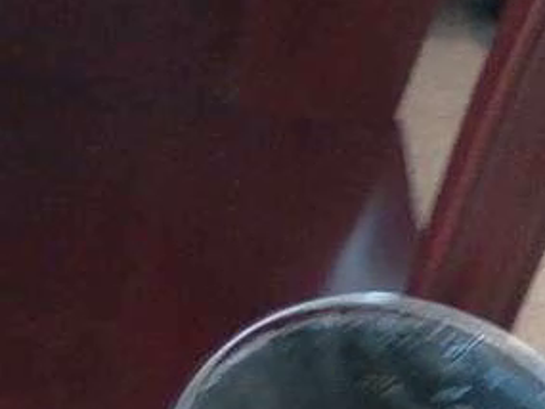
Tell me if the spot at (257, 127) is nearer to the camera than 2000 millimetres. (yes/no)
Yes.

need distance the spot at (44, 236) to the spot at (278, 224)
About 207 millimetres.

Depth check: is the spot at (174, 383) in front of the spot at (326, 64) from the camera's point of view? (yes/no)
Yes.

What's farther from the viewpoint: the spot at (500, 323) or the spot at (44, 236)?
The spot at (44, 236).

Looking at this photo, what's the depth of the spot at (278, 224)?
About 693 millimetres.

